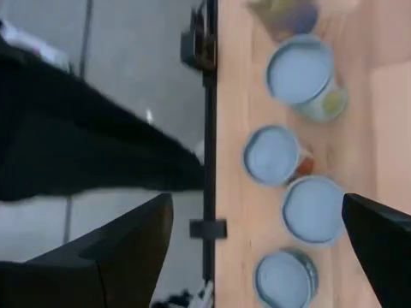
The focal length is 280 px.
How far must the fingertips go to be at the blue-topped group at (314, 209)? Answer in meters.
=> I'd put it at 0.150 meters.
